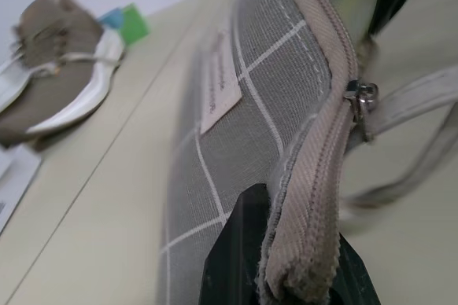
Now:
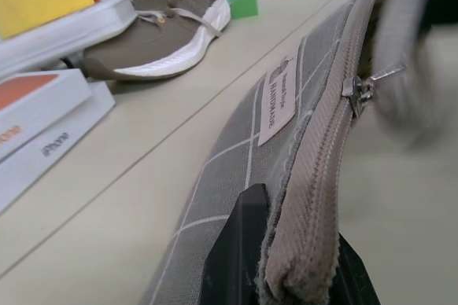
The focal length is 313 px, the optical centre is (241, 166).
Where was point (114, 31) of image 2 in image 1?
[11, 95]
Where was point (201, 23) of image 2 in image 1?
[95, 61]
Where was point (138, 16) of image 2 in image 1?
[32, 73]
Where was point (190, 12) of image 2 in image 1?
[81, 54]
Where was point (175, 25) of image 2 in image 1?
[70, 70]
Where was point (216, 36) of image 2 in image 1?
[117, 66]
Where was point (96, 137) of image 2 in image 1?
[33, 196]
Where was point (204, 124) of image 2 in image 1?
[123, 145]
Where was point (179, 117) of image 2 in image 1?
[101, 148]
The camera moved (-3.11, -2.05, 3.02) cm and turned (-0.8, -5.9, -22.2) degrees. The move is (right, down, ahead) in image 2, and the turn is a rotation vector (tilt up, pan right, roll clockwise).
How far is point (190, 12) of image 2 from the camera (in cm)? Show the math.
In image 1: (81, 54)
Lens distortion: small
Without the rotation = (81, 54) rotated by (0.8, 5.9, 22.2) degrees = (170, 9)
Parallax in x = 170 - 190 = -20 px
Pixels from centre = 170 - 241 = -71 px
Depth = (focal length * move right - pixels from centre * move ahead) / parallax = (313 * (-3.11) - (-71) * 3.02) / (-20) = (-973.43 - (-214.42)) / (-20) = -759.01 / (-20) = 38.0 cm
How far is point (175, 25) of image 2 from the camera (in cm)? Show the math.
In image 1: (70, 70)
Lens distortion: small
Without the rotation = (70, 70) rotated by (0.8, 5.9, 22.2) degrees = (155, 20)
Parallax in x = 155 - 175 = -20 px
Pixels from centre = 155 - 241 = -86 px
Depth = (focal length * move right - pixels from centre * move ahead) / parallax = (313 * (-3.11) - (-86) * 3.02) / (-20) = (-973.43 - (-259.72)) / (-20) = -713.71 / (-20) = 35.7 cm
